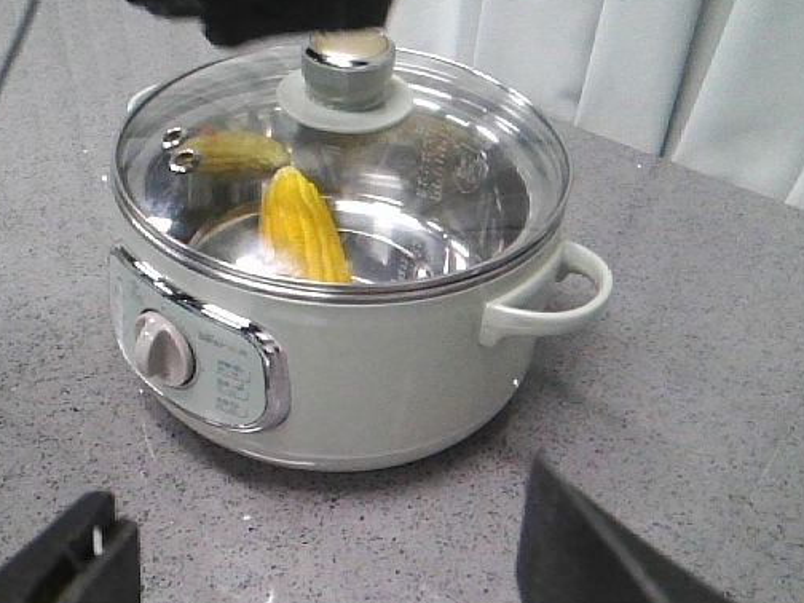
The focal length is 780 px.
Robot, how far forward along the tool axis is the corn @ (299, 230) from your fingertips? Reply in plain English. About 13 in along the axis.
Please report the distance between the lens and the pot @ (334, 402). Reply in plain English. Approximately 14 in.
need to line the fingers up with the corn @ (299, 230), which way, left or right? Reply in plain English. Left, no doubt.
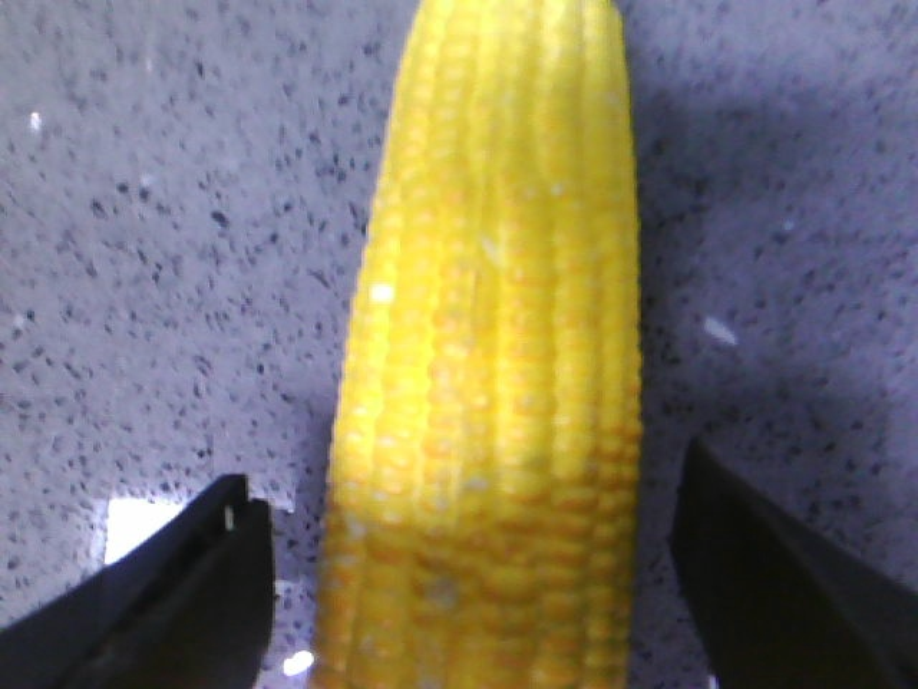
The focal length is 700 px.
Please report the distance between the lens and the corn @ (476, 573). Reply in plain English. Approximately 4 in.
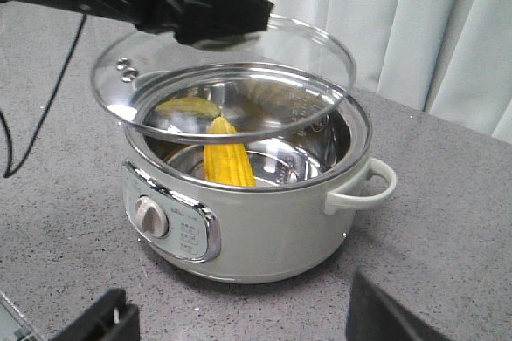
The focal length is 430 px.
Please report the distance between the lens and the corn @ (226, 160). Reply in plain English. Approximately 17 in.
